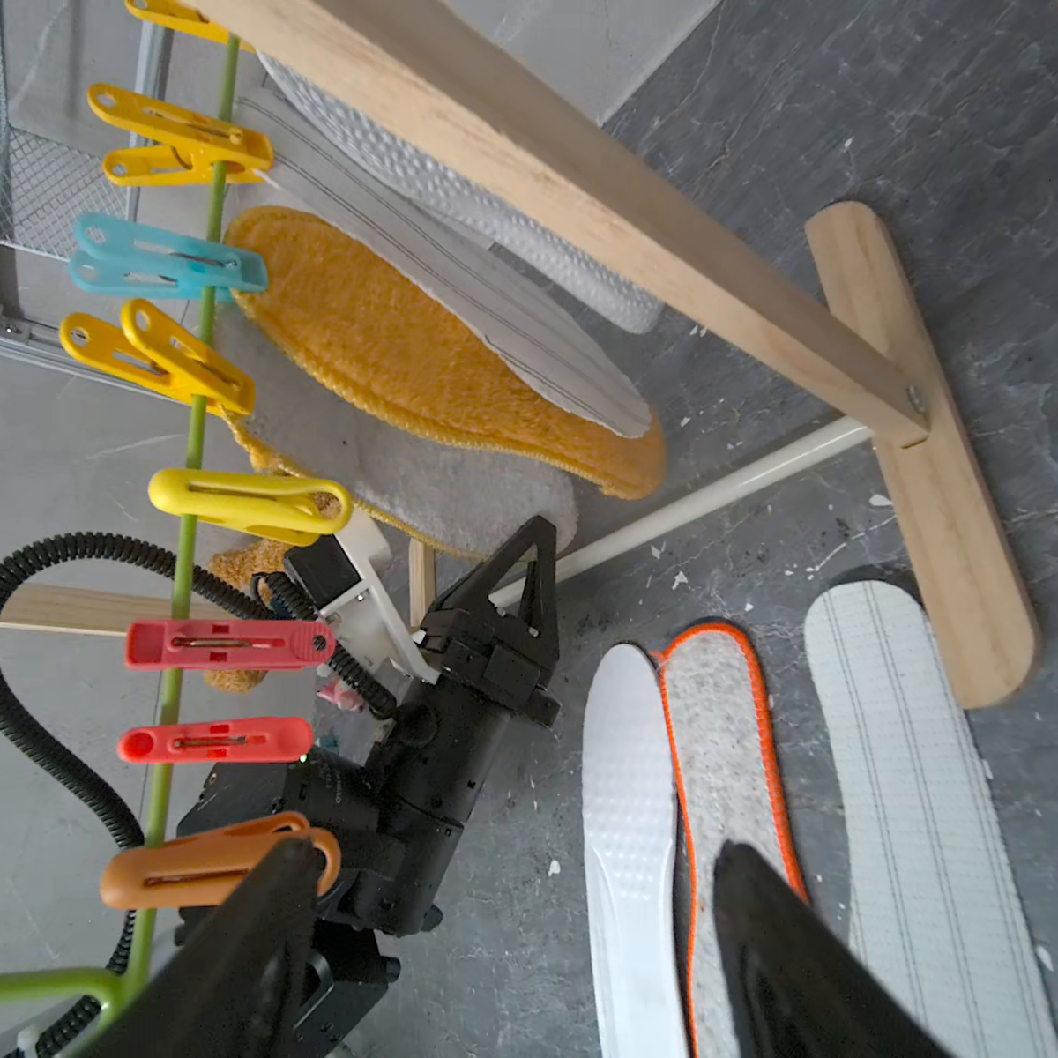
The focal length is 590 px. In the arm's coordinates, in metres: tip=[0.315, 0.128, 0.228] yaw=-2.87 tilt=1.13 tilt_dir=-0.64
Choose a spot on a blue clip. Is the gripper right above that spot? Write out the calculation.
Blue clip: at (131, 258)
Going straight down, the gripper lands at: (982, 804)
Error right in the image ≈ -0.106 m
Error up in the image ≈ 0.149 m
Image right, in the arm's axes = (cos(yaw), sin(yaw)) = (cos(-2.87), sin(-2.87)) = (-0.963, -0.268)
Image up, in the arm's axes = (-sin(yaw), cos(yaw)) = (0.268, -0.963)
Move = error right · image right + error up · image up = -0.106 · (-0.963, -0.268) + 0.149 · (0.268, -0.963) = (0.142, -0.115) m
Goal = tip + move = (0.315, 0.128) + (0.142, -0.115) = (0.457, 0.013) m
Distance to move = √(0.142² + (-0.115)²) = 0.183 m
Lined up (within 0.02 m)? 0.183 ≥ 0.02, so no
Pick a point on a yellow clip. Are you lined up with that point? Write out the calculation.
Yellow clip: at (261, 504)
Going straight down, the gripper lands at: (982, 804)
Error right in the image ≈ -0.104 m
Error up in the image ≈ 0.084 m
Image right, in the arm's axes = (cos(yaw), sin(yaw)) = (cos(-2.87), sin(-2.87)) = (-0.963, -0.268)
Image up, in the arm's axes = (-sin(yaw), cos(yaw)) = (0.268, -0.963)
Move = error right · image right + error up · image up = -0.104 · (-0.963, -0.268) + 0.084 · (0.268, -0.963) = (0.123, -0.053) m
Goal = tip + move = (0.315, 0.128) + (0.123, -0.053) = (0.438, 0.075) m
Distance to move = √(0.123² + (-0.053)²) = 0.134 m
Lined up (within 0.02 m)? 0.134 ≥ 0.02, so no
